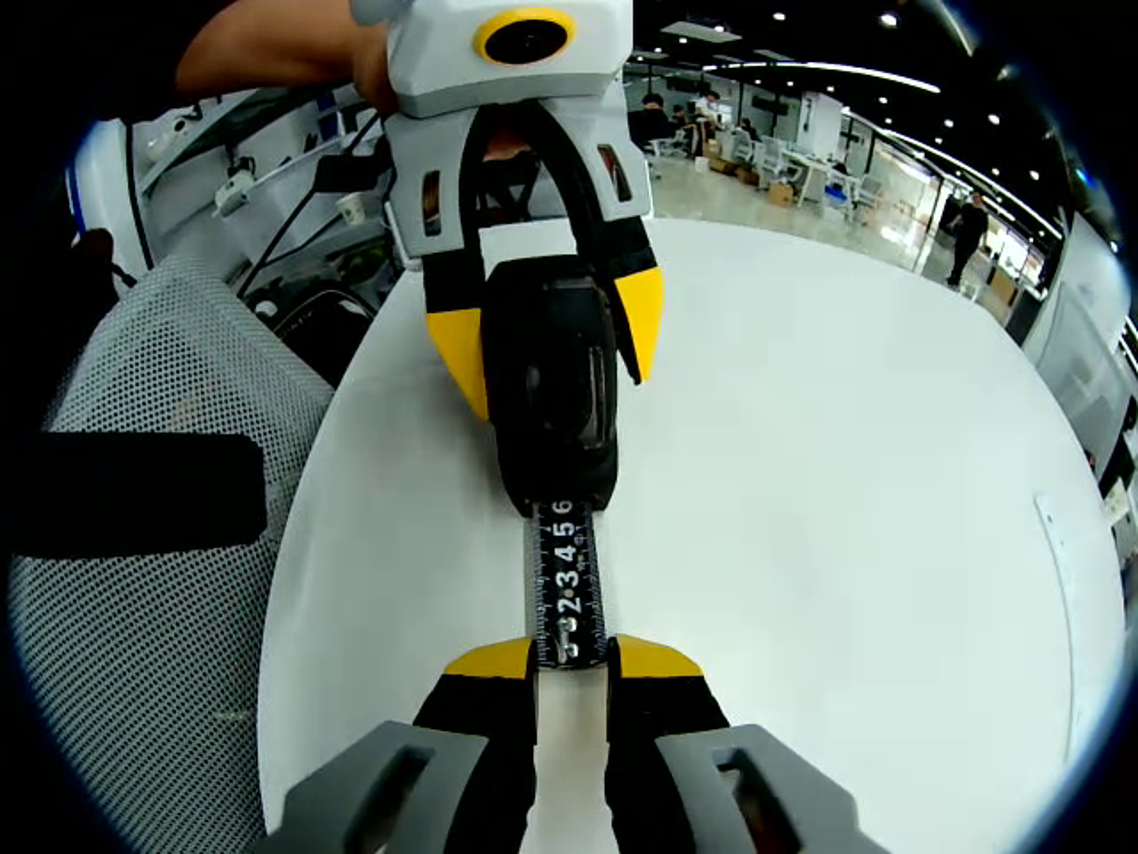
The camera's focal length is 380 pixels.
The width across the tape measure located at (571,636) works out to 2.2 cm.
